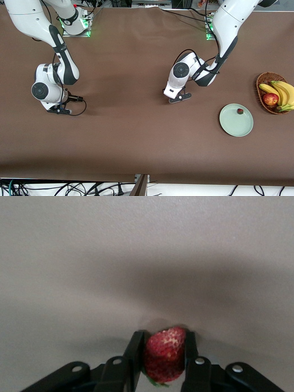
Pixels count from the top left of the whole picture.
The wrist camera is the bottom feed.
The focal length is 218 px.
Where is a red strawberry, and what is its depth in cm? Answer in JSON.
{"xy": [164, 355], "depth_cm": 13.7}
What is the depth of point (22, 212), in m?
0.145
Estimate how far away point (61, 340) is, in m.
0.160
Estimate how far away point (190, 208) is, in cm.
13.9
